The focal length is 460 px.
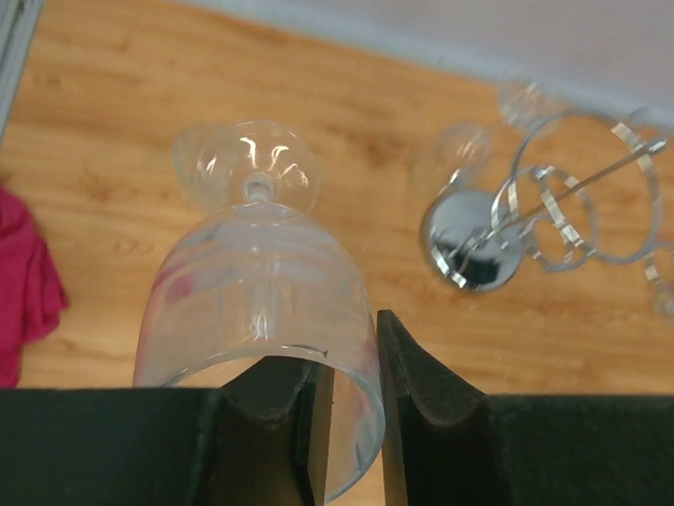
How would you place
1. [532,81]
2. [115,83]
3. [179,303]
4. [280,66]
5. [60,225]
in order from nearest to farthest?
1. [179,303]
2. [60,225]
3. [115,83]
4. [280,66]
5. [532,81]

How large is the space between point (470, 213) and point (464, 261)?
0.069m

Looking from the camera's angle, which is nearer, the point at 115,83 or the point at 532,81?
the point at 115,83

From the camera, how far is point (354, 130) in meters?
0.618

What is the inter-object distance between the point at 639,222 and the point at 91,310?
0.781 metres

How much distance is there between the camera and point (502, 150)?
66.8 centimetres

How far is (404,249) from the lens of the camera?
1.953 feet

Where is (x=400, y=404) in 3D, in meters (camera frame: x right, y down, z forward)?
(0.010, 0.024, 0.071)

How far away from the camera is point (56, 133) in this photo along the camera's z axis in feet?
1.731

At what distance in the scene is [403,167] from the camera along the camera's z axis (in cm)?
62.3

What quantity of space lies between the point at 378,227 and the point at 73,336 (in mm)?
369

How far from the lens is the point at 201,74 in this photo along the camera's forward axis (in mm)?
585

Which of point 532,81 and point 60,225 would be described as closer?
point 60,225

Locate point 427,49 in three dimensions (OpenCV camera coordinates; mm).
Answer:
(135, -305, 676)

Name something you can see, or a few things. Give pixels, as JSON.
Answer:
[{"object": "wine glass", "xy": [255, 274]}]

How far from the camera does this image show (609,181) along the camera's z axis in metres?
0.704

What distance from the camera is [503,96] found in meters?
0.691

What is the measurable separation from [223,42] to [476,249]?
1.409ft
